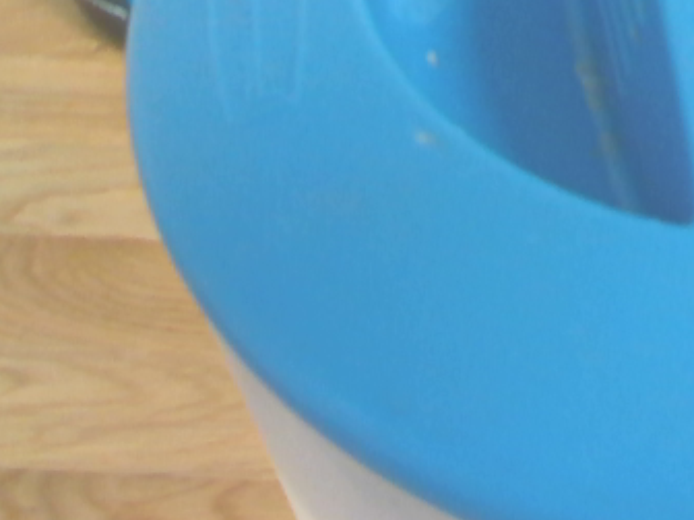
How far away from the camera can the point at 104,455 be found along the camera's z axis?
1.406ft

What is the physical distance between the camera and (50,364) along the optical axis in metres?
0.45

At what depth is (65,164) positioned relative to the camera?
0.52 m

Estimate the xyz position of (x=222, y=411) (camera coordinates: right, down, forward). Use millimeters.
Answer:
(-43, 53, 439)

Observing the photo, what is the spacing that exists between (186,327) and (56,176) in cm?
9.7

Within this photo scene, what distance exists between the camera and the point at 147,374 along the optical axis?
1.477ft

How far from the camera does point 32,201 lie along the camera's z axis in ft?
1.66

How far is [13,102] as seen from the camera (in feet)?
1.78

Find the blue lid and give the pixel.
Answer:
(631, 172)

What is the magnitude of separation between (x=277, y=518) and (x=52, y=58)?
25.3cm

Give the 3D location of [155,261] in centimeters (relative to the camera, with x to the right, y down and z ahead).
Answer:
(-7.3, 0.0, 48.5)

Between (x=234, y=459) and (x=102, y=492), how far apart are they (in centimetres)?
4.4

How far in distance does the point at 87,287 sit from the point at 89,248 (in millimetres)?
20

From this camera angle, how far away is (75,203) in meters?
0.51

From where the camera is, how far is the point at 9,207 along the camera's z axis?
0.50 meters

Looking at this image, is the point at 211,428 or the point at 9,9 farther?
the point at 9,9
